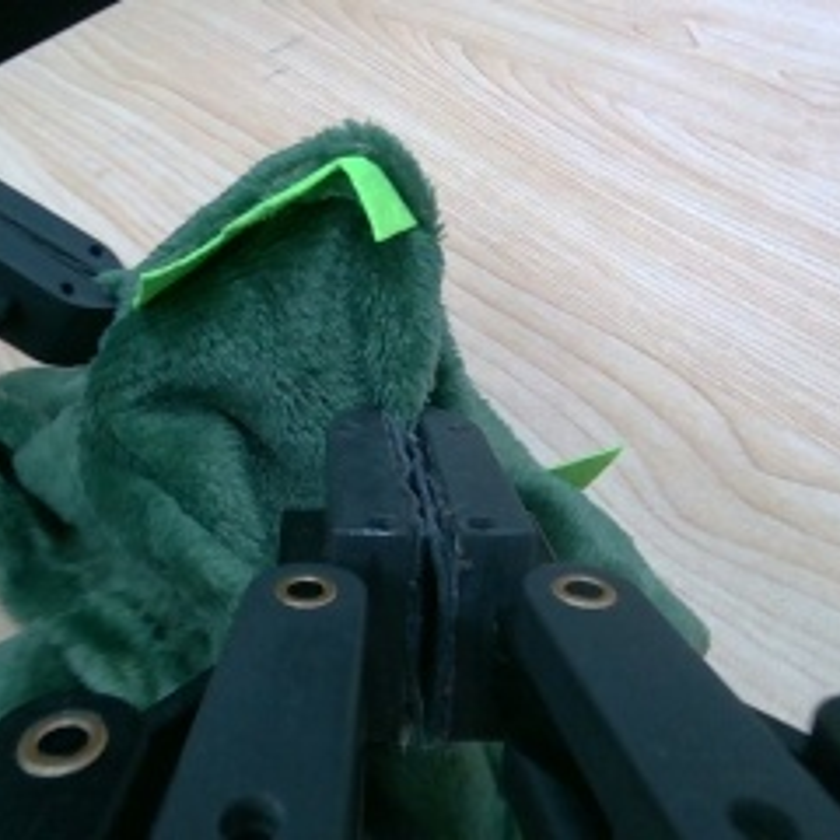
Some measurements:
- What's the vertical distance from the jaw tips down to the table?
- Around 8.5 cm.
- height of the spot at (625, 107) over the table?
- Around 0.0 cm.
